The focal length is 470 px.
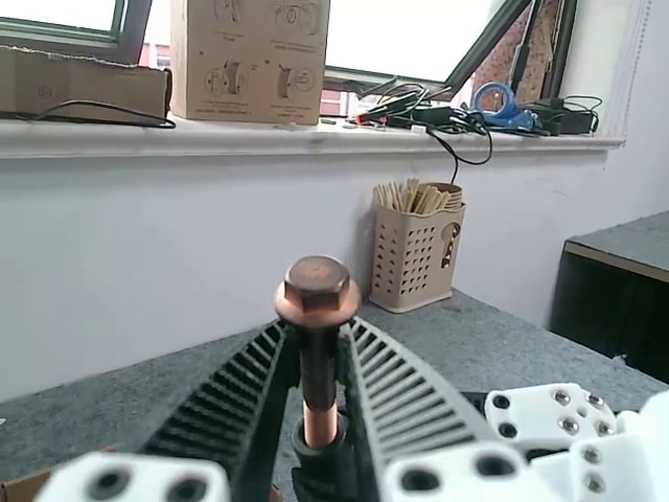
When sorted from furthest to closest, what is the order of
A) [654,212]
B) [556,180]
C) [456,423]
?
[654,212]
[556,180]
[456,423]

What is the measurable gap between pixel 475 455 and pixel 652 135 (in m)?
1.16

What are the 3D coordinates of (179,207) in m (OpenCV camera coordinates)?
(-0.161, -0.044, 0.490)

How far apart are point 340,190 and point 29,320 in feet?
1.19

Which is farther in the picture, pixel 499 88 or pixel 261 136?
pixel 499 88

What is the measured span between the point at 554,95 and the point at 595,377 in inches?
20.51

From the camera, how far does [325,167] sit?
22.70 inches

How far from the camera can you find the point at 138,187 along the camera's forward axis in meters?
0.46

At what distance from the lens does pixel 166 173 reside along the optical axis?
18.46 inches

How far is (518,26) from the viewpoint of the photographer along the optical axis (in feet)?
2.87

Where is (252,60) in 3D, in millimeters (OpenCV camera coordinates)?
(-86, -199, 496)

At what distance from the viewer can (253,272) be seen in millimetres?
572

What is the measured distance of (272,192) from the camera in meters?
0.55

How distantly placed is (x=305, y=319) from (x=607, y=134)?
90.0cm

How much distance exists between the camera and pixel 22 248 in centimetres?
41.8

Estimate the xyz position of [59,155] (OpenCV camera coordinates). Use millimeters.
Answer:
(-231, -79, 397)

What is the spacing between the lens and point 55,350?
467mm

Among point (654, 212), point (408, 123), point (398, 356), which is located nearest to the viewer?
point (398, 356)

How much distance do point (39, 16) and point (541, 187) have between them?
771 millimetres

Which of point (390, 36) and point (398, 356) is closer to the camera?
point (398, 356)

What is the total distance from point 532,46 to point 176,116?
658 millimetres

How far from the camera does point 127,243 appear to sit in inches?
18.60

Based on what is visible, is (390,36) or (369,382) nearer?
(369,382)
